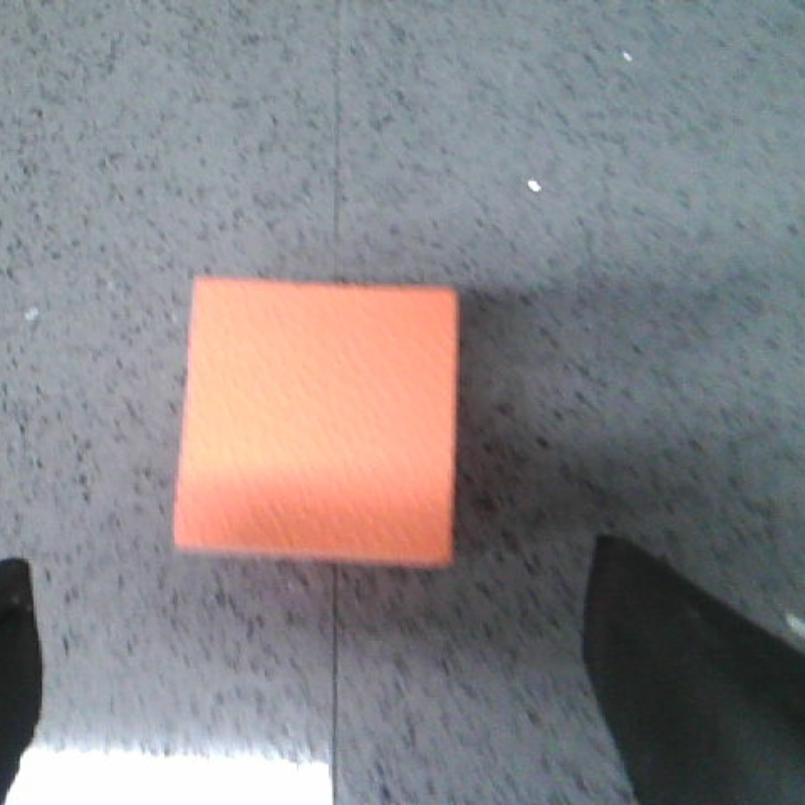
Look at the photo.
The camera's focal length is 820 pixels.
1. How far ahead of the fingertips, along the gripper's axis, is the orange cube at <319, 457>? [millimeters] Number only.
65
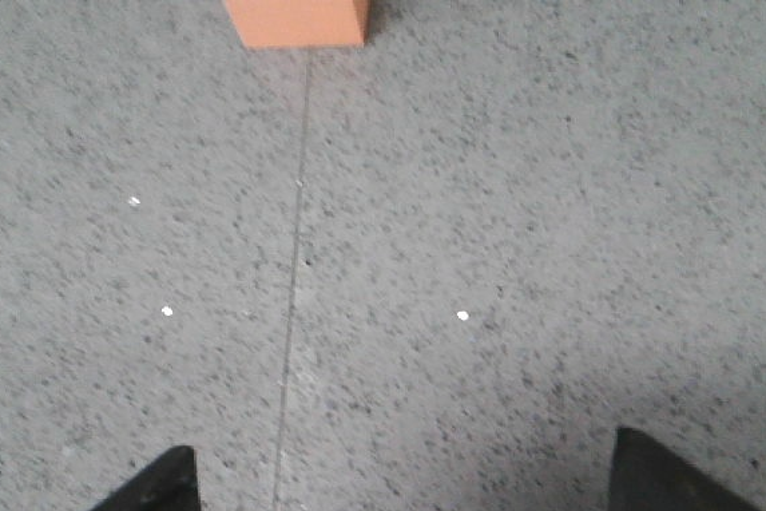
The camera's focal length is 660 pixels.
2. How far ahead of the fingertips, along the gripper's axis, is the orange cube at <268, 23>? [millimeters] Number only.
244
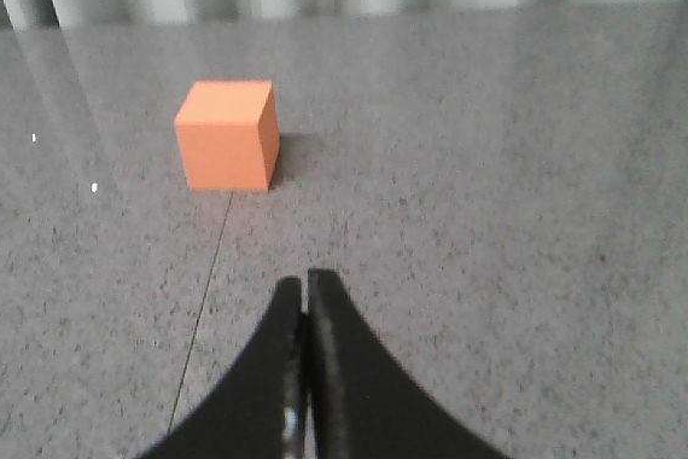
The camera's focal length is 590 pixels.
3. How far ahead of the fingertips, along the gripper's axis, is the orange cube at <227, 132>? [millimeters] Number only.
294
